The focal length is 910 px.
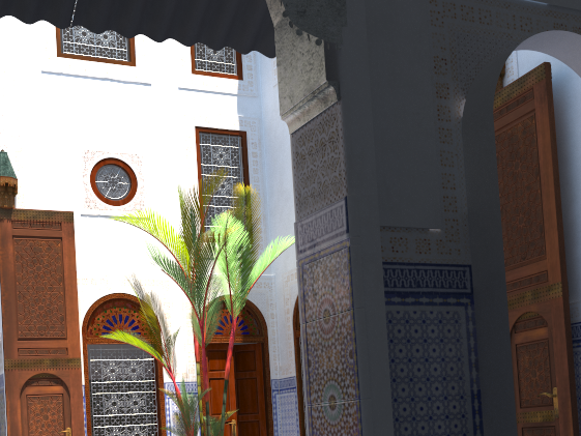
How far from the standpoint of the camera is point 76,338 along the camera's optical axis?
6805mm

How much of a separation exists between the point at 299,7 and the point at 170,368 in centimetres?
445

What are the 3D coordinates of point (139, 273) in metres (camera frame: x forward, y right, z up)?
(7.24, -1.21, -0.44)

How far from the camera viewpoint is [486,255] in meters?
2.81

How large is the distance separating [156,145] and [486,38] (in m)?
4.82

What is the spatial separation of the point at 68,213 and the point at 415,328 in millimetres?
4805

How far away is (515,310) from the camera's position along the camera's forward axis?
4988 mm

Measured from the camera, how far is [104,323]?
23.0 ft

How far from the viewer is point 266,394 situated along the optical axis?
7524 millimetres

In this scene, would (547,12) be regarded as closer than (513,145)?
Yes

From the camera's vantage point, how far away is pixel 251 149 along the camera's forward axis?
7996mm

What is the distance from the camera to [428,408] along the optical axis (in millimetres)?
2668

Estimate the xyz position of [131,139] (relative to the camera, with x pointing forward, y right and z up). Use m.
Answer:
(7.51, -1.29, 0.62)

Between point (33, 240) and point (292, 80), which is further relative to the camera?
point (33, 240)

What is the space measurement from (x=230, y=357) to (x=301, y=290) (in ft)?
13.4

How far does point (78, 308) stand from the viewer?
6.87 meters

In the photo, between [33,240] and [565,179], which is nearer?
[565,179]

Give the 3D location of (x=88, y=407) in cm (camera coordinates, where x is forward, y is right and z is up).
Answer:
(678, -155, -143)

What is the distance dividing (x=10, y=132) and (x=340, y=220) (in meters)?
5.22

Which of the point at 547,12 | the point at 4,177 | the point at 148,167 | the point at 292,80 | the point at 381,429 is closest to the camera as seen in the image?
the point at 381,429

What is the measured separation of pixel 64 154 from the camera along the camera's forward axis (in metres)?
7.21

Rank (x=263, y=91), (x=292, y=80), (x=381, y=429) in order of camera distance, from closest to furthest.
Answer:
(x=381, y=429) < (x=292, y=80) < (x=263, y=91)

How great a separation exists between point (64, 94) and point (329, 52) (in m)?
5.21
